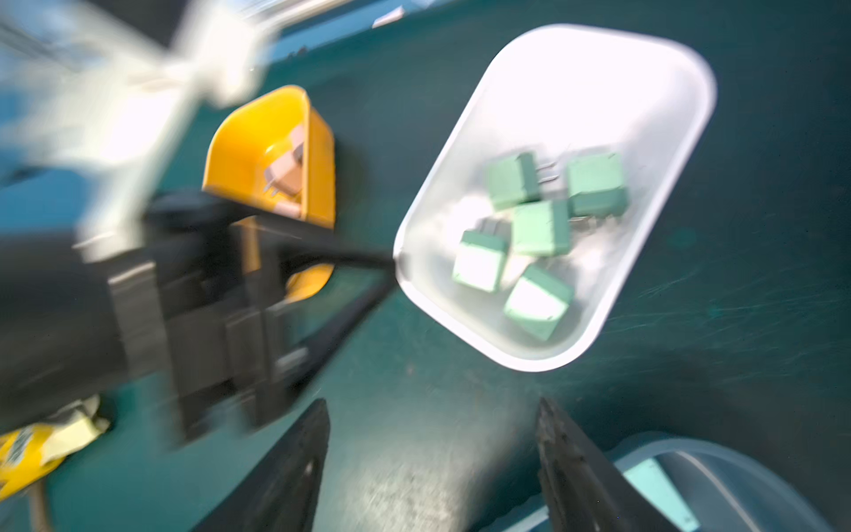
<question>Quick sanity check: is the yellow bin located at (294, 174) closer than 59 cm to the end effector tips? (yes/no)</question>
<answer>Yes</answer>
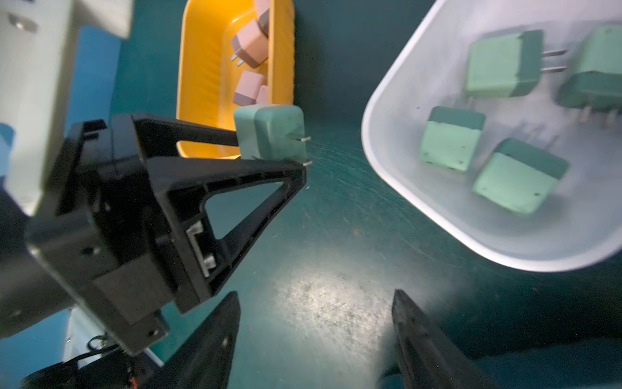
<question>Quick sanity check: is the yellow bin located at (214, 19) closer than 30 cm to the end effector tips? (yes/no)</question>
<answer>No</answer>
